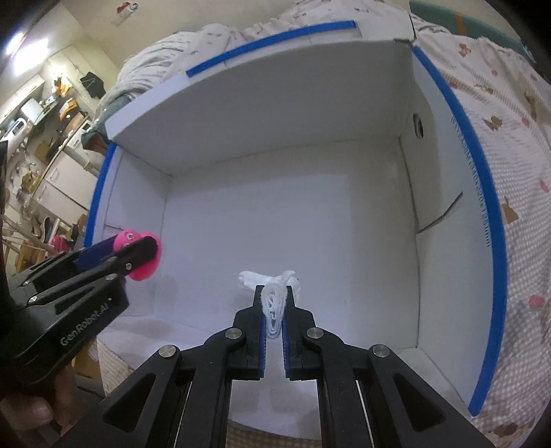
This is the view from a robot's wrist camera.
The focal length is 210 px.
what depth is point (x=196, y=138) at ~21.4 cm
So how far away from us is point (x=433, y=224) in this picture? ~13.0 cm
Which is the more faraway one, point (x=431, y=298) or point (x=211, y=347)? point (x=431, y=298)
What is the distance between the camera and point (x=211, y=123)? ~19.1 cm
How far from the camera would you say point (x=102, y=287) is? ~7.4 cm
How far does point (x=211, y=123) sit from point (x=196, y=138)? ~3.4 cm
